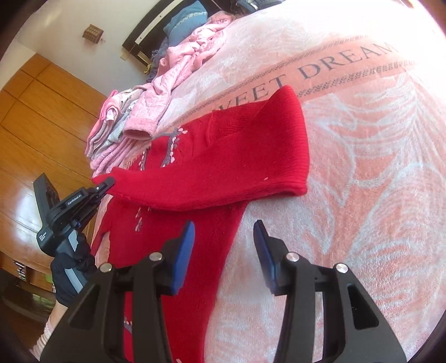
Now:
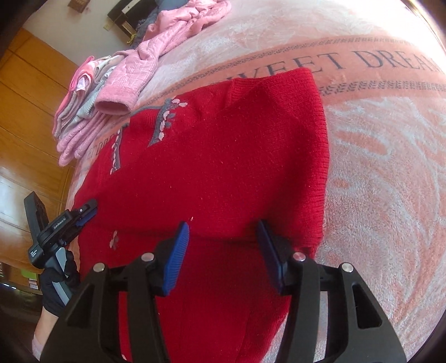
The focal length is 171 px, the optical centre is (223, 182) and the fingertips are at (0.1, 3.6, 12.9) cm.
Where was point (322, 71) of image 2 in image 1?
[267, 95]
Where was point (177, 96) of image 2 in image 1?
[182, 125]
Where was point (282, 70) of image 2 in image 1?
[244, 100]
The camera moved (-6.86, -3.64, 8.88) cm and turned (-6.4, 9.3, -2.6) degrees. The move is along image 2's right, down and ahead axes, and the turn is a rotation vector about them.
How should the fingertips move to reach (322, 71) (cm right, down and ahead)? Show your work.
Match in image 1: (267, 95)
Lens distortion: too large to triangulate
Estimated depth ≈ 13.1 cm
Right of the camera ≈ 10.5 cm
Down from the camera ≈ -11.9 cm
Offset = (right, down, depth) - fingertips = (10.5, -11.9, 13.1) - (0.1, 3.6, 12.9) = (10.4, -15.5, 0.2) cm
Would closing now pinch that exact spot? no
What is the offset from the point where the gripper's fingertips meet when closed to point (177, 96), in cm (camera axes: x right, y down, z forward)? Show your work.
Match in image 1: (182, 125)
Lens distortion: large, but it has little effect on this depth
Without the rotation = (182, 125) rotated by (6.4, -9.3, 2.6) degrees = (152, 96)
Parallax in x = 152 - 177 = -25 px
Pixels from centre = 152 - 223 = -71 px
Depth = (focal length * move right - pixels from centre * move ahead) / parallax = (171 * (-6.86) - (-71) * 8.88) / (-25) = (-1173.06 - (-630.48)) / (-25) = -542.58 / (-25) = 21.7 cm
Right of the camera ≈ -6.6 cm
Down from the camera ≈ -12.5 cm
Offset = (right, down, depth) - fingertips = (-6.6, -12.5, 21.7) - (0.1, 3.6, 12.9) = (-6.7, -16.1, 8.8) cm
Would closing now pinch that exact spot? no
